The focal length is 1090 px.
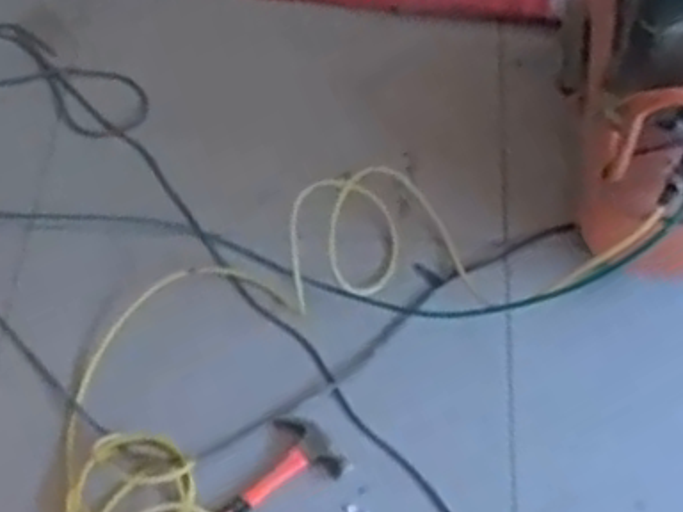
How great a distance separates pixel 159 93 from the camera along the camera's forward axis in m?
1.855

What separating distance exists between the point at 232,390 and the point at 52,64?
664 mm

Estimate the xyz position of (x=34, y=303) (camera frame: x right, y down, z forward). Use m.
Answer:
(-0.484, 0.074, 1.703)

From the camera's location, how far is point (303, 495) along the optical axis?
1527 millimetres

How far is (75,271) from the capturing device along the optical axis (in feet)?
5.651

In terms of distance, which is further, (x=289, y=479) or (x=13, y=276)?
(x=13, y=276)

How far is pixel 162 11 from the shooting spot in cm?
181.8

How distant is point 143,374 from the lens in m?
1.743

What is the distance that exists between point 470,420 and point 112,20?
2.986 ft

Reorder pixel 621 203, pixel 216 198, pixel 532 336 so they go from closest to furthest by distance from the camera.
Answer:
pixel 621 203, pixel 532 336, pixel 216 198

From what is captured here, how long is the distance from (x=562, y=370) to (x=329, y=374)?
335 millimetres

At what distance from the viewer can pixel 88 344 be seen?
1692 millimetres

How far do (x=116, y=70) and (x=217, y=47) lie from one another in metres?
0.198

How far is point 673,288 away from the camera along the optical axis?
164.2 cm

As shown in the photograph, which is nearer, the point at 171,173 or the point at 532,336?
the point at 532,336

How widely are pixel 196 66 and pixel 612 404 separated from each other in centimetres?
85.7

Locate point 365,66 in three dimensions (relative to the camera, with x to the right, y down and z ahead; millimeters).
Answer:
(39, -312, 1774)

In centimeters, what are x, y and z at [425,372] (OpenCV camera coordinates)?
(12.2, 16.7, 162.0)

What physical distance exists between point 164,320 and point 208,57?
453mm

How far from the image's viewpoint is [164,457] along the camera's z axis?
1547 mm

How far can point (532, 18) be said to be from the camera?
1.924 m

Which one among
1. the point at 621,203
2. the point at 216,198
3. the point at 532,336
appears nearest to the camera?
the point at 621,203
